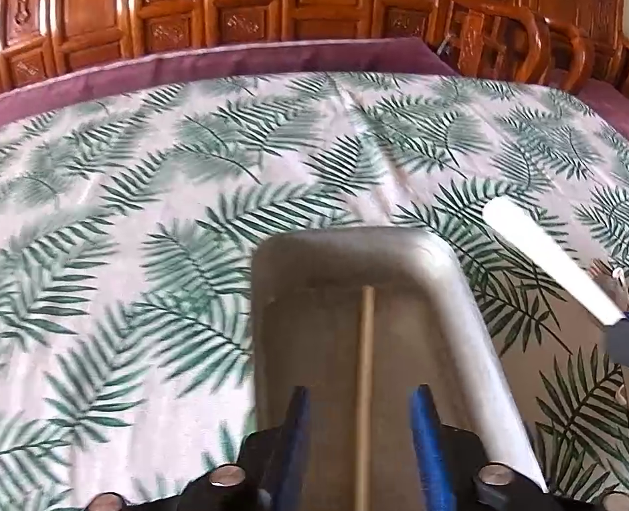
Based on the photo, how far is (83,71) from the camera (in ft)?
3.21

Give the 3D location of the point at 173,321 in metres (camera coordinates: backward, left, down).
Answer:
(-0.264, 0.096, 0.042)

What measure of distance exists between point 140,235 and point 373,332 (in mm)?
206

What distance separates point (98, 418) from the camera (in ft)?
0.69

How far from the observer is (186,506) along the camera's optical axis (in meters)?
0.07

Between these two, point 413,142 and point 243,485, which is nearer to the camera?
point 243,485

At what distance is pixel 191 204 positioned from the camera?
13.82 inches

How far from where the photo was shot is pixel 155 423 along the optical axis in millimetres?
211

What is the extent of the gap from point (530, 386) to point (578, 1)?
155.1 centimetres

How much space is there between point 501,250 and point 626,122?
3.090 feet

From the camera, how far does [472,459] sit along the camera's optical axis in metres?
0.08

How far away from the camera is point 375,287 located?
0.917 ft

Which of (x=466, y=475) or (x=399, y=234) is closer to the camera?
(x=466, y=475)

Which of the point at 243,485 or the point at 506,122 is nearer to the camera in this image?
the point at 243,485

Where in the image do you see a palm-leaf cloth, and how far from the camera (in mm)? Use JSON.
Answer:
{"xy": [96, 255], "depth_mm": 305}

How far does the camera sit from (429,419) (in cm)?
9.6

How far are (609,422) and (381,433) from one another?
16.2 centimetres

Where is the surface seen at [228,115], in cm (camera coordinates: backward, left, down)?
(-47.5, 10.7, -17.1)
